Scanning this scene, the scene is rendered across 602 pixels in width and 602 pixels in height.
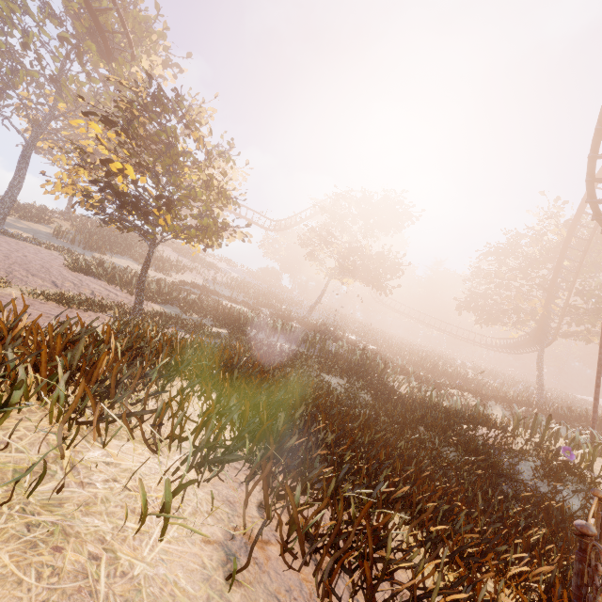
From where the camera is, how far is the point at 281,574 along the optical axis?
167 centimetres

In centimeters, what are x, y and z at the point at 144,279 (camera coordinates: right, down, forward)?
(-497, -67, 955)

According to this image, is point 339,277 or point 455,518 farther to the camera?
point 339,277

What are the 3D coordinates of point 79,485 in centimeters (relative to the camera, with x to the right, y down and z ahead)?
(-113, 94, 153)

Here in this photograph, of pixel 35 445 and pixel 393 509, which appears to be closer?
pixel 35 445

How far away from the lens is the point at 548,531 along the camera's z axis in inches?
183

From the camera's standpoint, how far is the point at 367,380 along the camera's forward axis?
11.2m

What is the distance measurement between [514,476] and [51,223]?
38.8 metres

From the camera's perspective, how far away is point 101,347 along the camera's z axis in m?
3.21

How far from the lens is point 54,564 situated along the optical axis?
115 centimetres

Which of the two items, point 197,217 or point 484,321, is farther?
point 484,321

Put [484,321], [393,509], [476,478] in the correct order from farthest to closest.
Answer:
1. [484,321]
2. [476,478]
3. [393,509]

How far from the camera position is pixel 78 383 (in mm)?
2354

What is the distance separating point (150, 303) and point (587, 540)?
577 inches

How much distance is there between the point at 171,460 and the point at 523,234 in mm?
45781

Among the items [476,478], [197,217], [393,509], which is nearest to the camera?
[393,509]

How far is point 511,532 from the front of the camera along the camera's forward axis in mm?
4199

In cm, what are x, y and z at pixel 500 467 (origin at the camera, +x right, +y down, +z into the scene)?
(455, 380, 685)

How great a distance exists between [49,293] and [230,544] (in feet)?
36.1

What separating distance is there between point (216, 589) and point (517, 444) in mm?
9372

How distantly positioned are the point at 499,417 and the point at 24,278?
2470 centimetres

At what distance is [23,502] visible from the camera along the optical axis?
1319 mm

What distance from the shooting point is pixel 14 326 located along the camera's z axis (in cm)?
271
